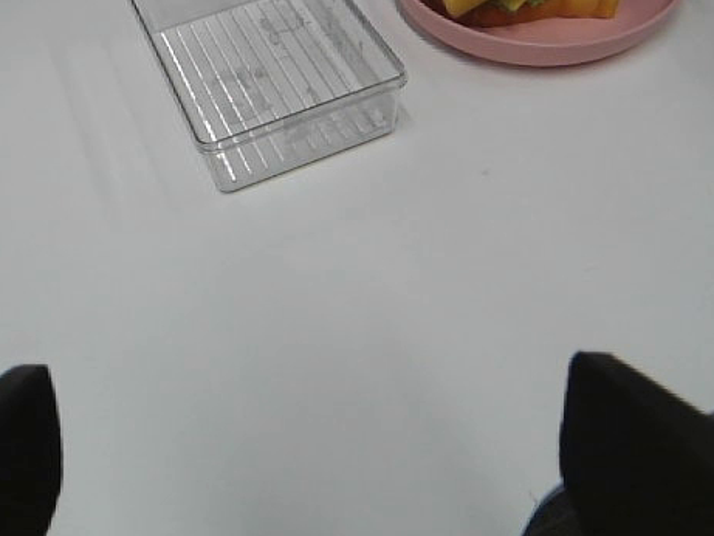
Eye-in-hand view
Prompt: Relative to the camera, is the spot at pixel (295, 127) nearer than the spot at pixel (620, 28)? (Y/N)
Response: Y

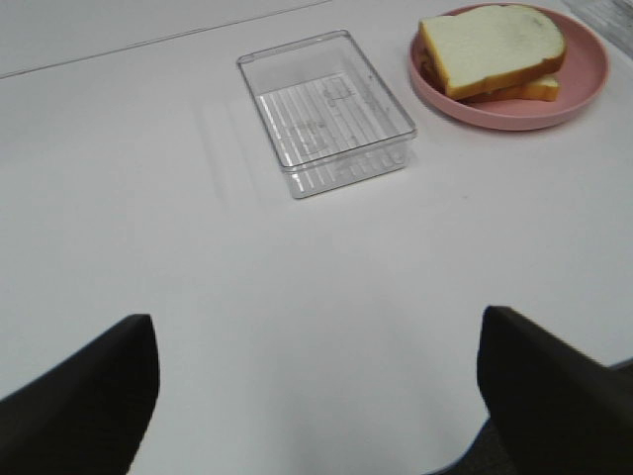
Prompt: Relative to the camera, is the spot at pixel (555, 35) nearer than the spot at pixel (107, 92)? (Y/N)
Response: Y

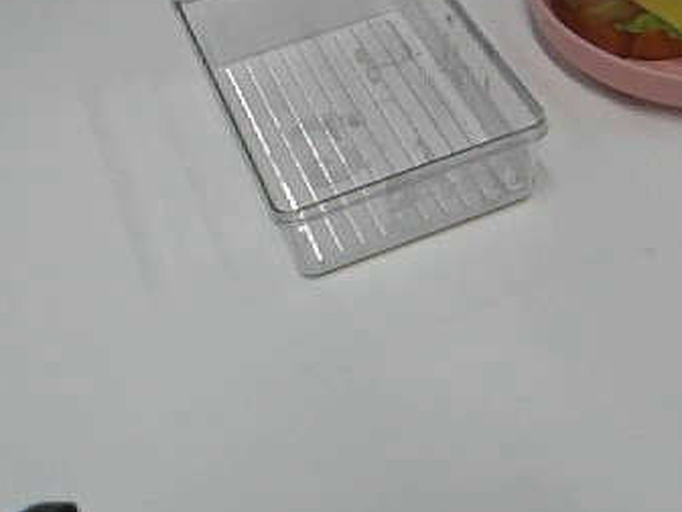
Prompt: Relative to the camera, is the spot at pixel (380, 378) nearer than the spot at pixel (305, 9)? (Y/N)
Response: Y

